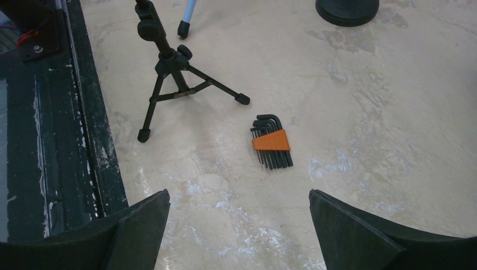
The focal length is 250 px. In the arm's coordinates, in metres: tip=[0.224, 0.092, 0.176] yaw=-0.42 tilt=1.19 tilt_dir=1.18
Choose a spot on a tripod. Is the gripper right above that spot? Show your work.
Tripod: at (172, 64)
Where the gripper would land: (250, 228)
Gap right in the image: about -0.089 m
Gap up in the image: about 0.186 m
Image right, in the arm's axes = (cos(yaw), sin(yaw)) = (cos(-0.42), sin(-0.42)) = (0.913, -0.408)
Image up, in the arm's axes = (-sin(yaw), cos(yaw)) = (0.408, 0.913)
Move = gap right * image right + gap up * image up = -0.089 * (0.913, -0.408) + 0.186 * (0.408, 0.913) = (-0.005, 0.206) m
New position = tip + move = (0.224, 0.092) + (-0.005, 0.206) = (0.219, 0.298) m
Distance to move = sqrt((-0.005)^2 + 0.206^2) = 0.206 m
Lined up (within 0.02 m)? 0.206 >= 0.02, so no
